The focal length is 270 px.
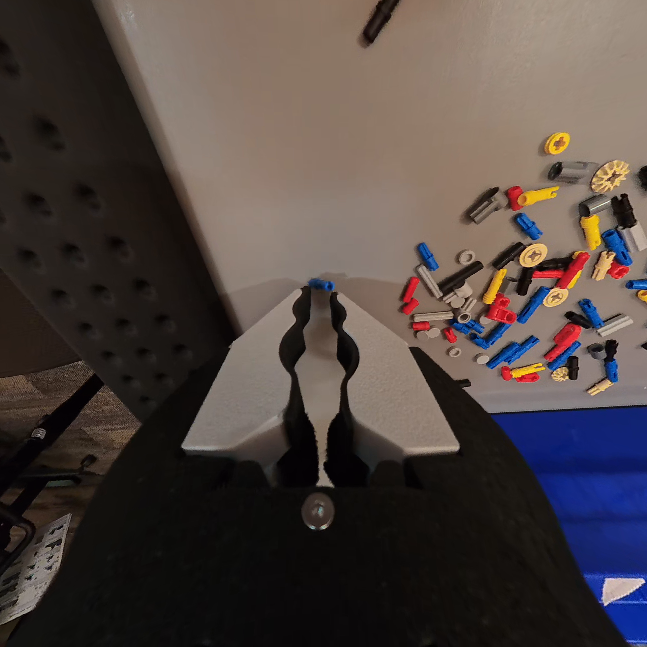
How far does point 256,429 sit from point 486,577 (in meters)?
0.051

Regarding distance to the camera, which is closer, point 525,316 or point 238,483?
point 238,483

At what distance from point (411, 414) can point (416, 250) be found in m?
0.100

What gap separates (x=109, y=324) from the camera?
0.503 ft

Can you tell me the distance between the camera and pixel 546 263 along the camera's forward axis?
144mm

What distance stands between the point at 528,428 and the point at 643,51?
0.212m

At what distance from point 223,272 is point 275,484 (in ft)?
0.517

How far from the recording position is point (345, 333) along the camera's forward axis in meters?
0.104

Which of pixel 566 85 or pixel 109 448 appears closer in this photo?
pixel 566 85

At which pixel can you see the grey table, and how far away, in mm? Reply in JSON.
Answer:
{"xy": [315, 140], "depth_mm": 118}

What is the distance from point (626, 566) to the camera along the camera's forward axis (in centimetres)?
13.2

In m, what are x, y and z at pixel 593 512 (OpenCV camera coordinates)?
(0.153, 0.107, 0.154)

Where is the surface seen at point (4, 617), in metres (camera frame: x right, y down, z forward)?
(-1.610, 1.482, 1.370)

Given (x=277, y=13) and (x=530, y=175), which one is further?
(x=530, y=175)

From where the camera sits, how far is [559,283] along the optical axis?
15.0 cm

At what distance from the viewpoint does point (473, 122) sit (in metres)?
0.113

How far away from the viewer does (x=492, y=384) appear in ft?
0.663

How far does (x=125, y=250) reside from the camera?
12.8 centimetres
